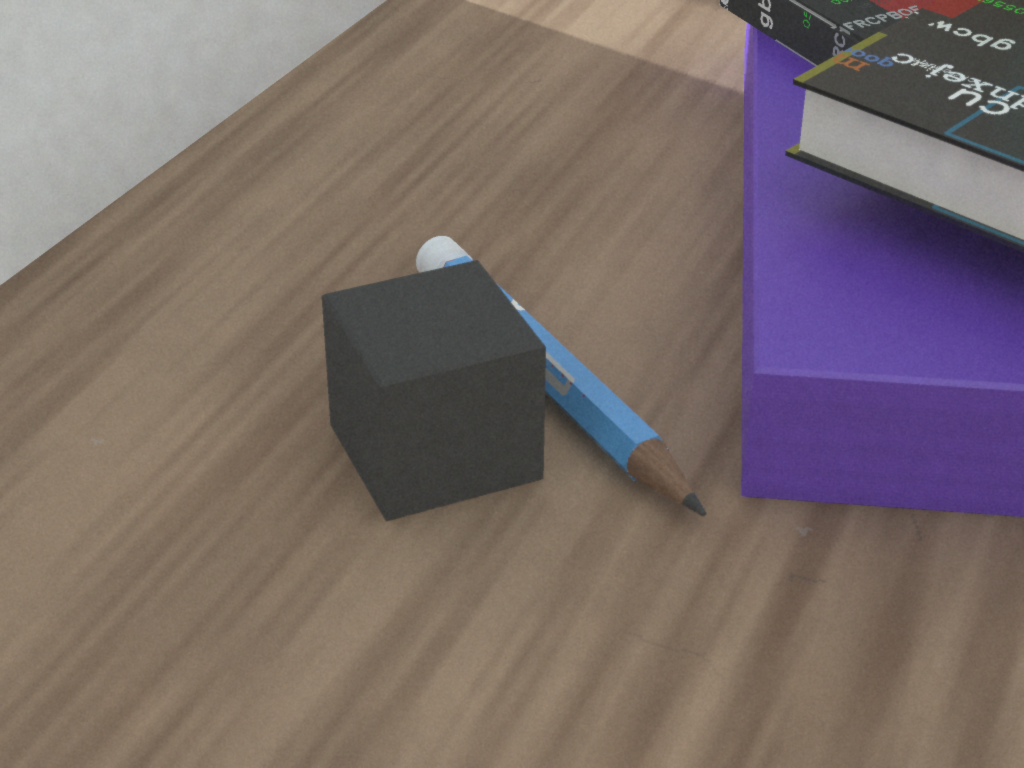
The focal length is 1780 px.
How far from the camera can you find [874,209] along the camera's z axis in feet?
1.06

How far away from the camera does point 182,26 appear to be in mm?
382

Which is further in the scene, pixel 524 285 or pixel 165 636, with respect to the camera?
pixel 524 285

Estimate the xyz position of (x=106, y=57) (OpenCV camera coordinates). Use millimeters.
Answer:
(-82, -66, 361)

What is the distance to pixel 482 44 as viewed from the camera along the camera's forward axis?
1.443 ft

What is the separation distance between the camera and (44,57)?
1.128 feet

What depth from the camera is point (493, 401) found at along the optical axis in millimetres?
287

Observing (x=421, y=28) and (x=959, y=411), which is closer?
(x=959, y=411)

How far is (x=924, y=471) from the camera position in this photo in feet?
0.95

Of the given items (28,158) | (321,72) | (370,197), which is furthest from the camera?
(321,72)

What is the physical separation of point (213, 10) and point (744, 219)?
12.6 cm

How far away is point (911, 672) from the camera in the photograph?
26.5cm

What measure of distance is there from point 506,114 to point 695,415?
12.0cm

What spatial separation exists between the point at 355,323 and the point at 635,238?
94 mm

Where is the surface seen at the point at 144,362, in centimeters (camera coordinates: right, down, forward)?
(-6.8, -0.4, 32.9)

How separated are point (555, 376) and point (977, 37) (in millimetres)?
98

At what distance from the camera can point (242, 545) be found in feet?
0.94

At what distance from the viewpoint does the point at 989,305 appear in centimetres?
29.7

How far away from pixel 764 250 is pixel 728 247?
0.05 meters

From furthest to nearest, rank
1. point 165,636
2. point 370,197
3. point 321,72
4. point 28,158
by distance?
point 321,72 → point 370,197 → point 28,158 → point 165,636

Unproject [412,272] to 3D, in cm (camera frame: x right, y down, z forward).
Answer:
(-2.0, -2.2, 35.5)

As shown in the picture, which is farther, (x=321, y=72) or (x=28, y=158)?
(x=321, y=72)

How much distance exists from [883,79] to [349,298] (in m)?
0.10
